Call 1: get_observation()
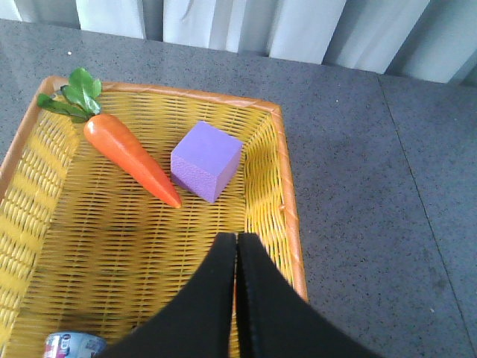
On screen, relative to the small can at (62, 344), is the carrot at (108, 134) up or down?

Up

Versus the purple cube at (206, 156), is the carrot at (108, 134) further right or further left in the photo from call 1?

Left

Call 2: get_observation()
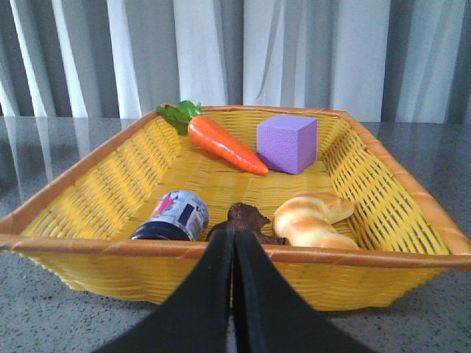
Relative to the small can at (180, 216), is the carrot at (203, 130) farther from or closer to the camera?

Farther

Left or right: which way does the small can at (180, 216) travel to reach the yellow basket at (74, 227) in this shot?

Left

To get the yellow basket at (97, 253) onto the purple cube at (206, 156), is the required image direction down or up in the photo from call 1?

Up

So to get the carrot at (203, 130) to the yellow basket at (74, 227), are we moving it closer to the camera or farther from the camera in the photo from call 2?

Closer

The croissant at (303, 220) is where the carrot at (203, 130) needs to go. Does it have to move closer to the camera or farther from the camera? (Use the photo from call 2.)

Closer

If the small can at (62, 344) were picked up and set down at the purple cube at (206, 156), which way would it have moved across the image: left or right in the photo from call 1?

Right

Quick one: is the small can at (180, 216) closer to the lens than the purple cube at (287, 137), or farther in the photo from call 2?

Closer

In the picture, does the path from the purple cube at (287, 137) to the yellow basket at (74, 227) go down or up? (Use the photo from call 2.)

Down

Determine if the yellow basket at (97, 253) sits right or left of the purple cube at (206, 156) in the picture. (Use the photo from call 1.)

Left

